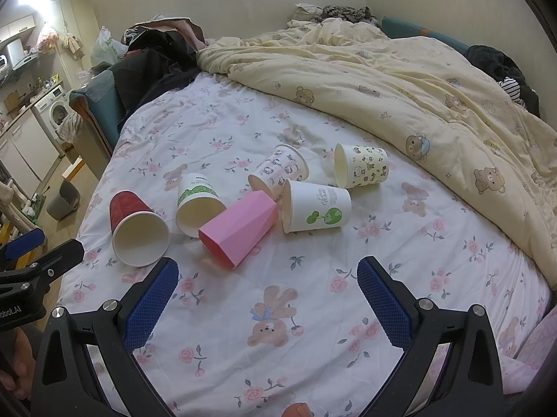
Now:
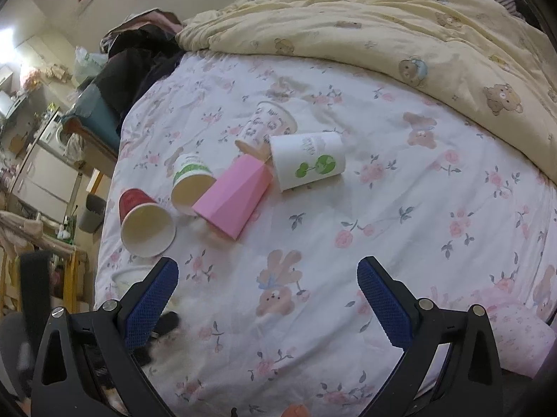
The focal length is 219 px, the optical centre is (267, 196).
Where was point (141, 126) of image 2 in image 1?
[145, 131]
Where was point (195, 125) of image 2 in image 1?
[203, 147]
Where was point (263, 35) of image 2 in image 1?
[287, 80]
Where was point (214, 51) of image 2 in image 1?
[231, 79]
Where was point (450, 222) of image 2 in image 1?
[431, 279]
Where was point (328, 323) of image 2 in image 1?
[319, 357]
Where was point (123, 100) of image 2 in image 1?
[132, 98]
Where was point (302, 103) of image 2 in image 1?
[313, 154]
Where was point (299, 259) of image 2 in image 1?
[295, 297]
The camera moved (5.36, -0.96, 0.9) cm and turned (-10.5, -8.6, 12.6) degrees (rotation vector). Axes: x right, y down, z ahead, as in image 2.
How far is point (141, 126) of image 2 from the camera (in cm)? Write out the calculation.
Same point in image 1: (145, 131)
Lens distortion: too large to triangulate
Depth by eye ≈ 52.2 cm
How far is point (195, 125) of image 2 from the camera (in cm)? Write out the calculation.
Same point in image 1: (203, 147)
Lens distortion: too large to triangulate
Depth by eye ≈ 43.4 cm
